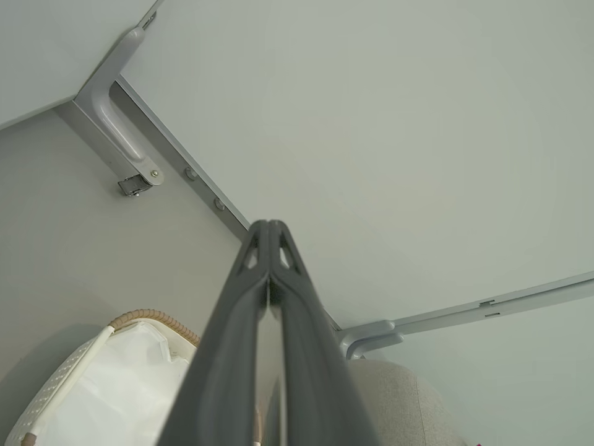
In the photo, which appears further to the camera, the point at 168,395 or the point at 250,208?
the point at 250,208

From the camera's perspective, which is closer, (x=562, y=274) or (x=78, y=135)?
(x=78, y=135)

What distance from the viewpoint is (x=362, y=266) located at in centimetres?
79.5

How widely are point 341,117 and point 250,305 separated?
0.548 metres

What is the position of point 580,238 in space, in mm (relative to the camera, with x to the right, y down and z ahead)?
(584, 32, 668)

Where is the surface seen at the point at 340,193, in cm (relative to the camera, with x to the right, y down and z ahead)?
(9.3, -6.5, 67.0)

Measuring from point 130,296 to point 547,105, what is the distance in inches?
30.29

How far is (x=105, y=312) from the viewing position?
0.459 metres

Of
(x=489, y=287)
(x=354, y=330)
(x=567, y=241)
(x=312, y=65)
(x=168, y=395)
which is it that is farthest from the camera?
(x=354, y=330)

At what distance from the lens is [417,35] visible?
473mm

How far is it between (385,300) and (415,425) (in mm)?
351

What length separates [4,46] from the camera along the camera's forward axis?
229mm

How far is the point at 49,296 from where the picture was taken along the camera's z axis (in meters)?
0.398

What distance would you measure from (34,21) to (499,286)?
0.972 metres

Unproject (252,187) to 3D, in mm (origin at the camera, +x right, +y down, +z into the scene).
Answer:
(-101, -83, 687)

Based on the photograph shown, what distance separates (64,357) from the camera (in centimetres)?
38.8

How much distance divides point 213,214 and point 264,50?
1.368ft

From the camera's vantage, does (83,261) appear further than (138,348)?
Yes

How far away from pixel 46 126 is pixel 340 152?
550mm

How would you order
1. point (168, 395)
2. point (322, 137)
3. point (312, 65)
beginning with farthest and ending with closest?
point (322, 137) → point (312, 65) → point (168, 395)

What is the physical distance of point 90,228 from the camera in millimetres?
483

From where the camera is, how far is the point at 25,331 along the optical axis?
0.359m

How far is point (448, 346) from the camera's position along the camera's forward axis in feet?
3.101
